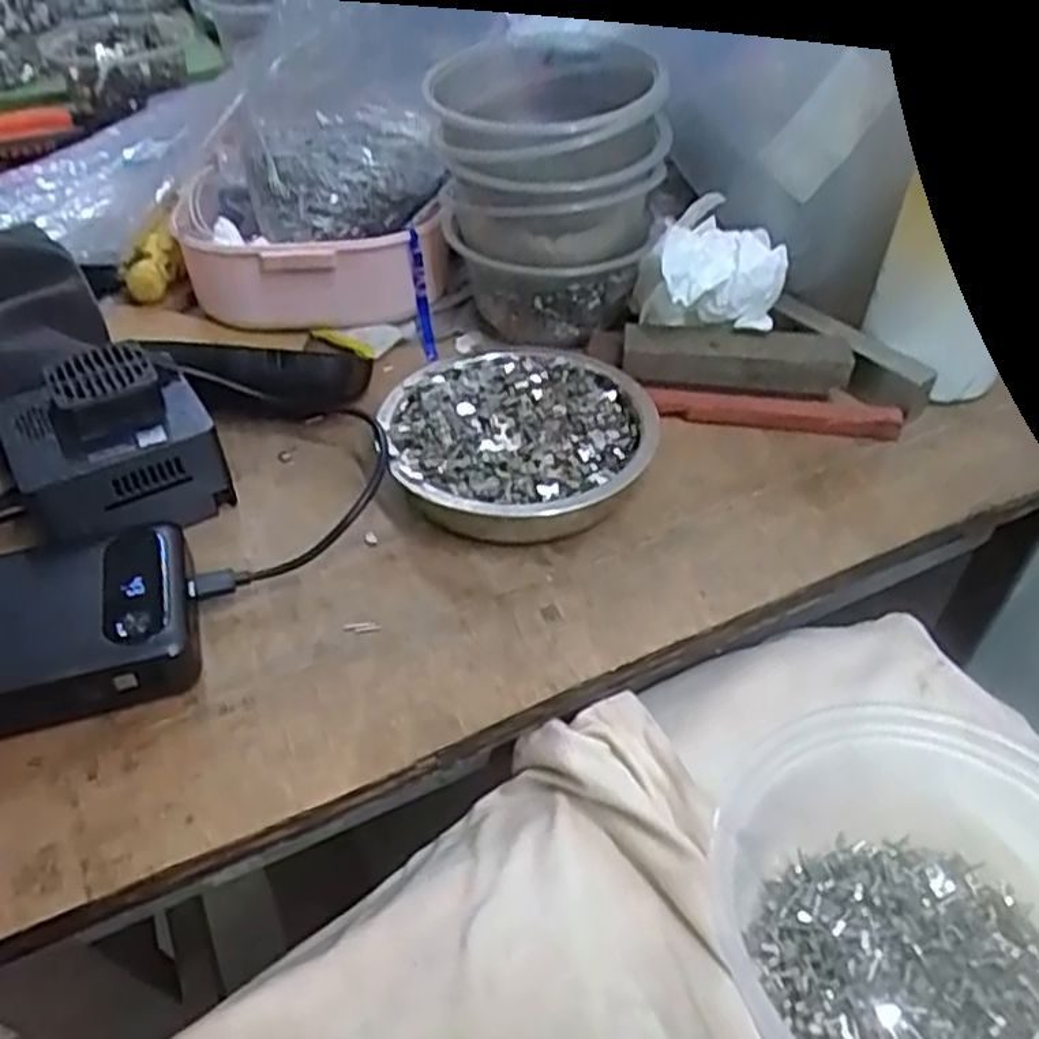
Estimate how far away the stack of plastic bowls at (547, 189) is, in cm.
45.3
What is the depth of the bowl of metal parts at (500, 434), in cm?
40.3
